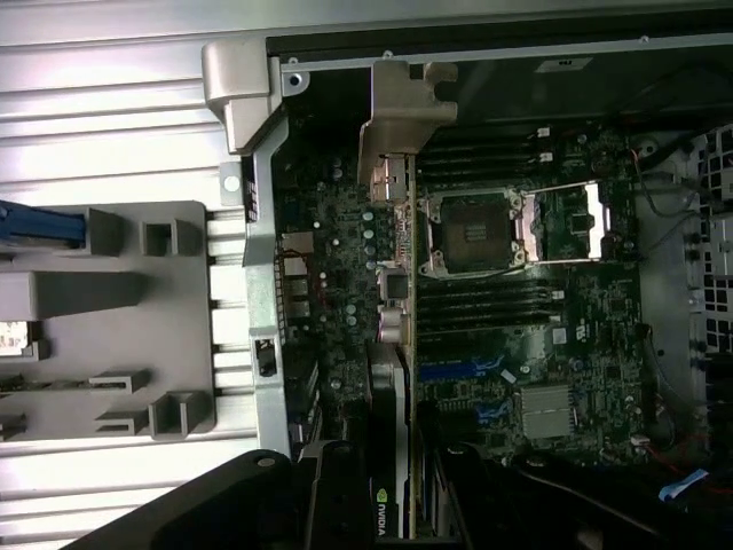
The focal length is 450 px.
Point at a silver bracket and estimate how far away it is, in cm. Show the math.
Position in the image: (243, 85)
Edge pixels: (239, 39), (247, 153)
Span in pixels = √((247 − 239)² + (153 − 39)²) = 114 px
Real span ≈ 5.8 cm
Distance = focal length × real span ÷ span in pixels = 450 × 5.8 ÷ 114 = 22.9 cm
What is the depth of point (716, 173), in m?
0.38
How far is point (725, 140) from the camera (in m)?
0.37
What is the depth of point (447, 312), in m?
0.39
